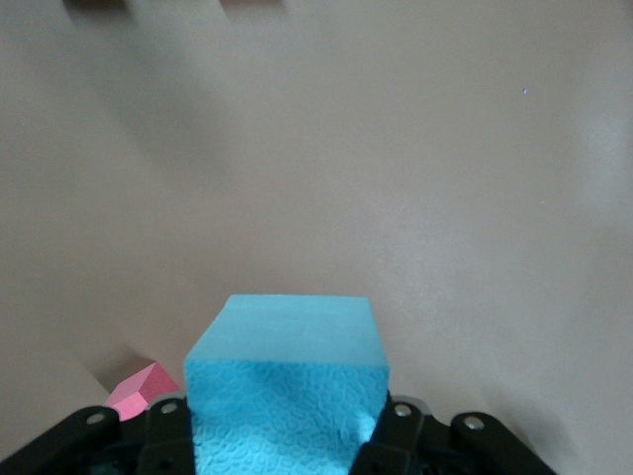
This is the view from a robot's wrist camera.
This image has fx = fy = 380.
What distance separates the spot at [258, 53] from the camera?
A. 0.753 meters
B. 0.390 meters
B. 0.390 meters
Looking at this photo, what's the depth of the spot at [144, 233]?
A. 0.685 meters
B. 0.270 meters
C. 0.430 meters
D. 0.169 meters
C. 0.430 meters
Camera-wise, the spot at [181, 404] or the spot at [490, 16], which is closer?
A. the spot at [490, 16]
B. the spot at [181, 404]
B. the spot at [181, 404]
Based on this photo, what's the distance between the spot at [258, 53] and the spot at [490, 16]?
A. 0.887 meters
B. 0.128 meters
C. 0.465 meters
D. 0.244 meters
D. 0.244 meters
